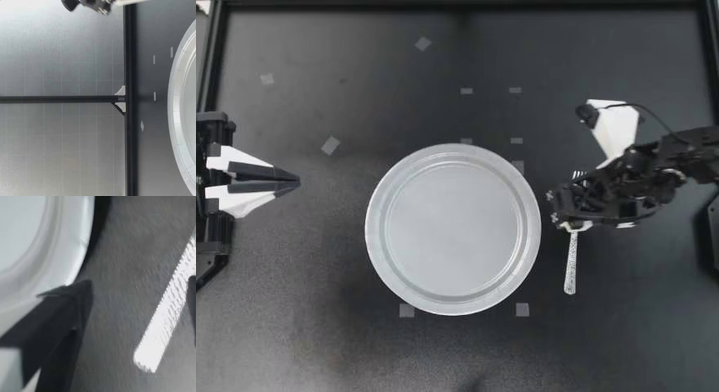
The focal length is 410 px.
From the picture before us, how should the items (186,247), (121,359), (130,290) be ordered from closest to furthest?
(186,247) → (130,290) → (121,359)

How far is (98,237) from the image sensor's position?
0.199 meters

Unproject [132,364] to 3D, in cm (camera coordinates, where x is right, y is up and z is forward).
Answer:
(2.0, -4.1, 23.8)

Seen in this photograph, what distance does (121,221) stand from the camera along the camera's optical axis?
188mm

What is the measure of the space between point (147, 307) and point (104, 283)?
0.026 meters

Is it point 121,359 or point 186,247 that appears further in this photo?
point 121,359

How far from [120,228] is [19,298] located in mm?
76

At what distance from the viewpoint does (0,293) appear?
0.243m

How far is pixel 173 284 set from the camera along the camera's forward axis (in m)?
0.194

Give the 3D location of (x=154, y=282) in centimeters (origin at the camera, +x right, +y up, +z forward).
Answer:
(2.8, 0.6, 19.9)

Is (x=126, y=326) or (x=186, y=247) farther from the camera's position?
(x=126, y=326)

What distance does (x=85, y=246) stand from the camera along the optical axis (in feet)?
0.622

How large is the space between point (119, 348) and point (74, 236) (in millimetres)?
78

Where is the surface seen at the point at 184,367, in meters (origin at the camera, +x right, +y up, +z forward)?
(0.048, -0.041, 0.222)

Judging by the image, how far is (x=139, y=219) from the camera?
0.183 metres

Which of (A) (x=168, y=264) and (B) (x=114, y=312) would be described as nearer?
(A) (x=168, y=264)

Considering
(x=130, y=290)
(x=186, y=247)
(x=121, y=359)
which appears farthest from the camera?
(x=121, y=359)

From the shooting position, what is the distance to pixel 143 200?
0.177 m

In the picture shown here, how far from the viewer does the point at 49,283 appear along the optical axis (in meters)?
0.213

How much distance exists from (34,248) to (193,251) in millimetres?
84

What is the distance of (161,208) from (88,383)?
13.7 centimetres

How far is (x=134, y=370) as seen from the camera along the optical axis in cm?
24.0
